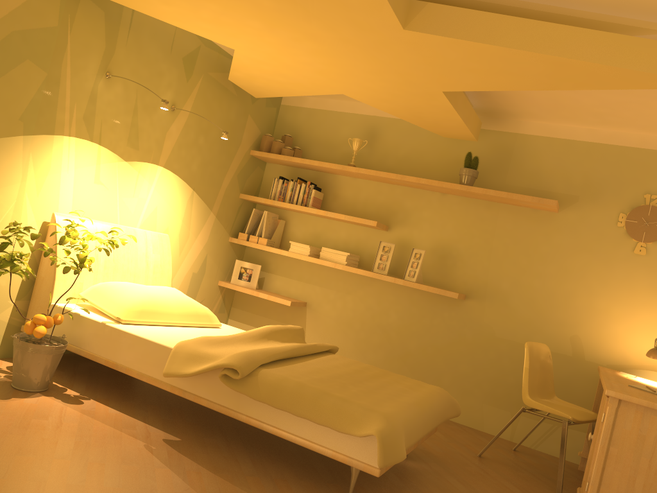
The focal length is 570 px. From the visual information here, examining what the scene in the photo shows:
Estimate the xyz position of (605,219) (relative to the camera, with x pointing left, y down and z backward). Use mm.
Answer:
(-2014, -193, -4129)

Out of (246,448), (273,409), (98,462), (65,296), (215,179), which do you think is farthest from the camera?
(215,179)

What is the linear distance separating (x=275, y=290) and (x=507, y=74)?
2924 mm

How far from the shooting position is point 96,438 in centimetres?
251

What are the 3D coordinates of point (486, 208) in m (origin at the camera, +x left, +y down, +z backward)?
(-1.24, -0.30, -4.49)

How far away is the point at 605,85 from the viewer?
9.16 feet

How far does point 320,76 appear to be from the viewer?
3.74 meters

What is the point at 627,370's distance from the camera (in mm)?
3967

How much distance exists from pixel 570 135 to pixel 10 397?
4012mm

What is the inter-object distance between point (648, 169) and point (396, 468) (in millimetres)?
2773

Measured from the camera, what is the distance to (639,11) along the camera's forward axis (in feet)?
8.30

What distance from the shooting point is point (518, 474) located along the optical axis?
11.3ft

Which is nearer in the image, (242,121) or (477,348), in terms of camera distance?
(477,348)

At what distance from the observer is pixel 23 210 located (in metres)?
3.22

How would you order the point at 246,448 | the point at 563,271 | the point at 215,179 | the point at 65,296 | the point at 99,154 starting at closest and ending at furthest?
the point at 246,448, the point at 65,296, the point at 99,154, the point at 563,271, the point at 215,179

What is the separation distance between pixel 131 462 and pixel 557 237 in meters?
3.29

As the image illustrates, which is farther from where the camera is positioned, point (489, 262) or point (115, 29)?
point (489, 262)

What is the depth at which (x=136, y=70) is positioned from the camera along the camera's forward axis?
3.74m

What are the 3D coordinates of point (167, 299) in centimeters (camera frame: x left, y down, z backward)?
(99, 33, -351)

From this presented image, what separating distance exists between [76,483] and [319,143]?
366 cm

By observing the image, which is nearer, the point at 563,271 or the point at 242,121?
the point at 563,271

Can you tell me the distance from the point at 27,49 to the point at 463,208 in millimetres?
3179

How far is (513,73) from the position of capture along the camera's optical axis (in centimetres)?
292
